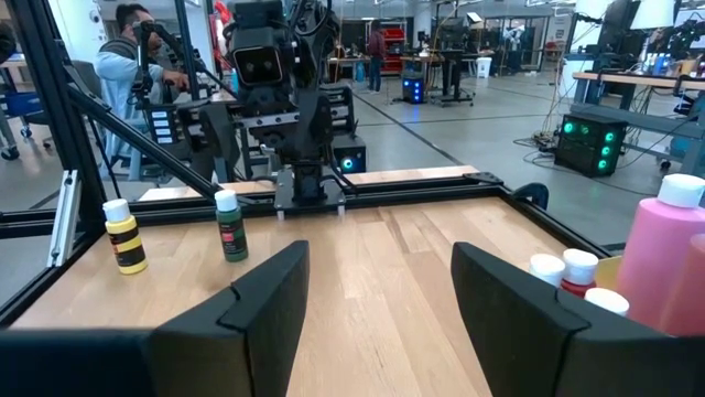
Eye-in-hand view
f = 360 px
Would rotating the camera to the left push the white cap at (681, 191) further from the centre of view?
yes
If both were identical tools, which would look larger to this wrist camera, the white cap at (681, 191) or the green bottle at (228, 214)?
the white cap
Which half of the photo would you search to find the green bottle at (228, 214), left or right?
left
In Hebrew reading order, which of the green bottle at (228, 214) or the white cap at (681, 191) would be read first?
the white cap
